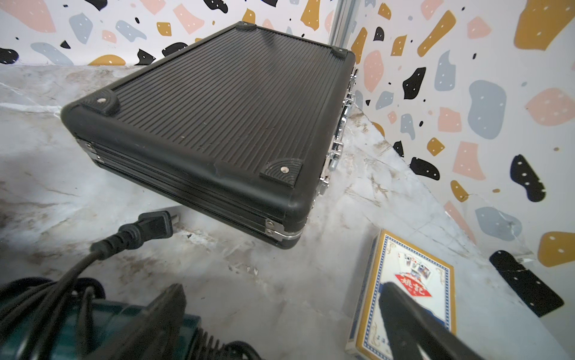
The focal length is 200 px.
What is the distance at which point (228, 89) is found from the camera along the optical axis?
0.641 ft

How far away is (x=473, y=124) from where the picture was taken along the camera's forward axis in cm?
23.1

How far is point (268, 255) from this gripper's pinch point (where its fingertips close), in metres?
0.071

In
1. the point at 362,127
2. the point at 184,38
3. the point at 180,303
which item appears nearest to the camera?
the point at 180,303

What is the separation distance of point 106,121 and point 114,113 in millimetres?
11

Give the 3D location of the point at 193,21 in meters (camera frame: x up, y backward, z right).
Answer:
(0.246, -0.338, -0.151)

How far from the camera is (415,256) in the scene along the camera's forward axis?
16.0 cm

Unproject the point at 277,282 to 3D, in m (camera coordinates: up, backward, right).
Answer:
(-0.073, -0.153, -0.004)

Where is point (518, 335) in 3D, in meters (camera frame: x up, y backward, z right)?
(-0.109, -0.150, 0.176)

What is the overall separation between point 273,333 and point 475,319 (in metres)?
0.153

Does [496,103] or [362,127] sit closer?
[496,103]

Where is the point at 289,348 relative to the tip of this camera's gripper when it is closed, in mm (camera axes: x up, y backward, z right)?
(-51, -34, 4)

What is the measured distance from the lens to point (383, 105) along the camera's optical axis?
0.347 metres

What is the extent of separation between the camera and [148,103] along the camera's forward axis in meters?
0.169

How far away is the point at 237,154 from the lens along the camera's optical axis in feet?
0.475

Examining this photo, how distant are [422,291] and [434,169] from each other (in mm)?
195

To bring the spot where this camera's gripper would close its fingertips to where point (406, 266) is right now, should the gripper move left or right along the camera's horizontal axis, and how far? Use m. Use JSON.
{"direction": "right", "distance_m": 0.093}

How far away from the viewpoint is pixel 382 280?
0.145 m

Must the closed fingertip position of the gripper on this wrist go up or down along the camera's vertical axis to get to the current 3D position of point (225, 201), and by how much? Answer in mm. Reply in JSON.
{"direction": "up", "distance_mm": 35}

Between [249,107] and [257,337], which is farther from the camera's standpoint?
[249,107]

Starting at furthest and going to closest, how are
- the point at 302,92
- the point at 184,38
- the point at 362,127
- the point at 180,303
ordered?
1. the point at 184,38
2. the point at 362,127
3. the point at 302,92
4. the point at 180,303

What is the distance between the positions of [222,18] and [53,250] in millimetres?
372

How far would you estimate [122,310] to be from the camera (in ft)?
0.338

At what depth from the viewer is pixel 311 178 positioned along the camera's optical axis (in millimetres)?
140

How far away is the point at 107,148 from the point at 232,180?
0.362 feet

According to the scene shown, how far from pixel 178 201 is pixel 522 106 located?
333mm

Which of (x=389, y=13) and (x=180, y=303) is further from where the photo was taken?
(x=389, y=13)
